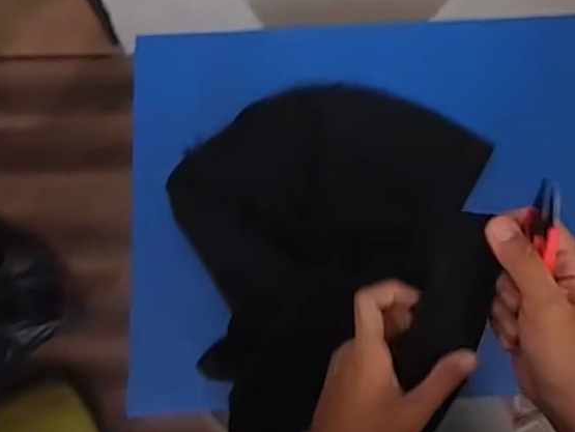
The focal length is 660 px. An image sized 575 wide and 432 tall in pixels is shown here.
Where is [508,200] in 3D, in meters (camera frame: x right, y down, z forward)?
(0.304, -0.022, 0.909)

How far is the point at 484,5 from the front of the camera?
4.571 ft

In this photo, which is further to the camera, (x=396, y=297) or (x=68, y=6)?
(x=68, y=6)

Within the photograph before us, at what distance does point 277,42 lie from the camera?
0.95 meters

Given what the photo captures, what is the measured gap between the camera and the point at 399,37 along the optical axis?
37.96 inches

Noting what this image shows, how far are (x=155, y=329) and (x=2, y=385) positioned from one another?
2.545ft

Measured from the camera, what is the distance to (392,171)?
777mm

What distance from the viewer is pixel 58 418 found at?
4.432 feet

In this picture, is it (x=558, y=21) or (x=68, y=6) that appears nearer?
(x=558, y=21)

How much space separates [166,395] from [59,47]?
1.40m

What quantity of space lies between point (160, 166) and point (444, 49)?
444 millimetres

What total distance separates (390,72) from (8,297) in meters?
0.93

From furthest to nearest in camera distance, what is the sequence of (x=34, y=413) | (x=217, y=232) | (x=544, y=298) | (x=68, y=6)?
(x=68, y=6)
(x=34, y=413)
(x=217, y=232)
(x=544, y=298)

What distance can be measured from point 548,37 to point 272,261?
20.03 inches

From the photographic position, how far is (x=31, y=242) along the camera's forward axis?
61.94 inches

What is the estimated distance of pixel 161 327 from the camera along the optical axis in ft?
2.69

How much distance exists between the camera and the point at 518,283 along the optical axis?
0.39 meters

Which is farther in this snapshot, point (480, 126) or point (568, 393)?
point (480, 126)

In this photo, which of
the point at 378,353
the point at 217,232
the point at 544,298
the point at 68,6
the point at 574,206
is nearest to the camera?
the point at 544,298

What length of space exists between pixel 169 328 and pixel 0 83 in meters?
1.33

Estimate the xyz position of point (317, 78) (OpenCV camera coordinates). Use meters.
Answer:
(0.043, -0.199, 0.947)

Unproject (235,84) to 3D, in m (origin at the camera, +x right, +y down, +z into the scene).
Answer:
(-0.073, -0.185, 0.924)

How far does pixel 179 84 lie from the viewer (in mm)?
881
